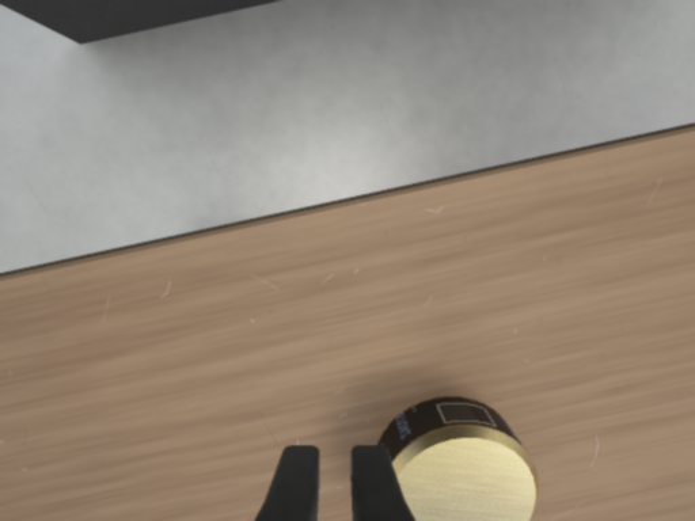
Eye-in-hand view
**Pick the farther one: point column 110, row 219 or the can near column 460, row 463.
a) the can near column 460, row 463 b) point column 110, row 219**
b)

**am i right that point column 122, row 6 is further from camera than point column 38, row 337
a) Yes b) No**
a)

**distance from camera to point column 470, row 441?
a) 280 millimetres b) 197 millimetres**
b)

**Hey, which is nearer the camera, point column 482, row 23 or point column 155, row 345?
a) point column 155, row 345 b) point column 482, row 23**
a)

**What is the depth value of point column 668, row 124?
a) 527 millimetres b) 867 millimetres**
b)

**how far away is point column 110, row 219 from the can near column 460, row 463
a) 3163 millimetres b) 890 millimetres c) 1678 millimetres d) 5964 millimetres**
b)

